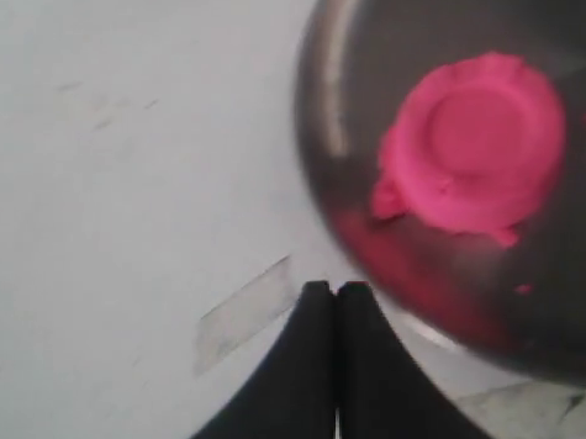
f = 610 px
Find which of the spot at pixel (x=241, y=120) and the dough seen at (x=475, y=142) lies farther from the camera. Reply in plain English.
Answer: Between the spot at pixel (x=241, y=120) and the dough seen at (x=475, y=142), the greater distance from the camera belongs to the spot at pixel (x=241, y=120).
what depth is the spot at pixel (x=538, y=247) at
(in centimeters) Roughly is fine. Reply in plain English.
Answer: Measured from the camera, the spot at pixel (x=538, y=247) is 23 cm away.
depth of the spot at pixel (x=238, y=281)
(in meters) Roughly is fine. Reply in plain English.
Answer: Relative to the camera, the spot at pixel (x=238, y=281) sits at a depth of 0.27 m.
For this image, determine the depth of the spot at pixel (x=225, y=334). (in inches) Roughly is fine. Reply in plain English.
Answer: The estimated depth of the spot at pixel (x=225, y=334) from the camera is 10 in.
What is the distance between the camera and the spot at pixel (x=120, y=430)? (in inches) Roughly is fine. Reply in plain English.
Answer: Along the camera's viewing axis, the spot at pixel (x=120, y=430) is 10 in out.
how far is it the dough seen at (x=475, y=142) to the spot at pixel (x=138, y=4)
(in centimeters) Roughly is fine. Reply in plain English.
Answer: The vector from the dough seen at (x=475, y=142) to the spot at pixel (x=138, y=4) has a length of 23 cm.
